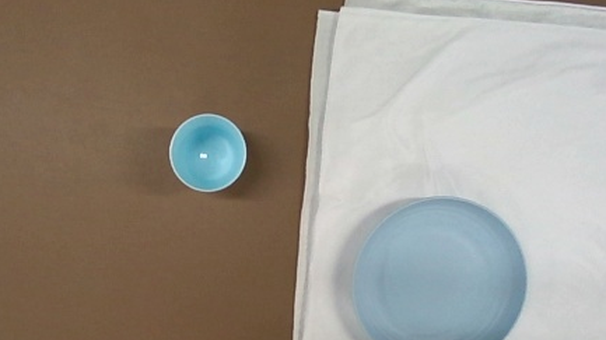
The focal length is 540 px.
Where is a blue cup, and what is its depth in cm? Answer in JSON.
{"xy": [206, 151], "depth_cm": 60.7}
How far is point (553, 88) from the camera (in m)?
0.609
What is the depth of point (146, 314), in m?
0.640
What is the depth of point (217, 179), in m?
0.608
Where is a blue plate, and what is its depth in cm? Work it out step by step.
Position in the image: (441, 283)
Edges: (367, 331), (513, 234)
Span in pixels = sqrt((513 - 367)^2 + (331 - 234)^2) = 175 px
Real span: about 19.9 cm
Depth = focal length * real span / span in pixels = 540 * 19.9 / 175 = 61.4 cm
